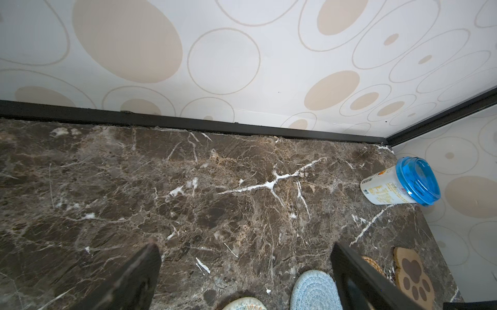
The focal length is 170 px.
Operator: How is the blue lid positioned relative to the gripper's fingertips? Answer with x, y, z in inches, where the camera axes are x right, y down, z forward.
Robot: (12.8, -0.7, 9.4)
